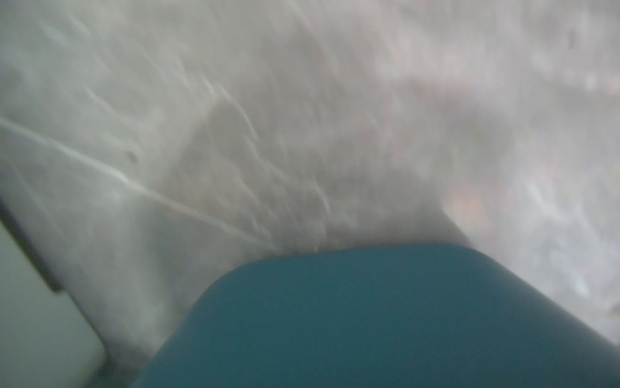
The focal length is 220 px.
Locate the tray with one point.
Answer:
[368,319]

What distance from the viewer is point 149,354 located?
0.11 meters

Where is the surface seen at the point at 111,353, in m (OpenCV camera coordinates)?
(-0.105, 0.077, 0.109)

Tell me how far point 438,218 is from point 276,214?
6.7 cm

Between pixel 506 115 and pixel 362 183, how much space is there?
0.187 feet

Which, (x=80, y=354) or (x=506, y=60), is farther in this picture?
(x=80, y=354)

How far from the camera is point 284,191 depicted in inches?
3.43

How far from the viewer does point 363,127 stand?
81 millimetres

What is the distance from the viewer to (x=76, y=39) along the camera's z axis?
0.232 feet

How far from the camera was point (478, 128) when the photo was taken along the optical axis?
82mm

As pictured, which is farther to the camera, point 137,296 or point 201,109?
point 137,296

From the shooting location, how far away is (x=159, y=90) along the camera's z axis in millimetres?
76

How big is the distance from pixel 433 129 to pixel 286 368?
84mm

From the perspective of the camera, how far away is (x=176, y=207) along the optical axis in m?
0.09

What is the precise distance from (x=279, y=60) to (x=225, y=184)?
0.154ft

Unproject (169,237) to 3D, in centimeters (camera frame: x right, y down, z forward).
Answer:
(-6.4, 1.9, 9.2)

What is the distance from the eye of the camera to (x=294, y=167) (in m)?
0.08
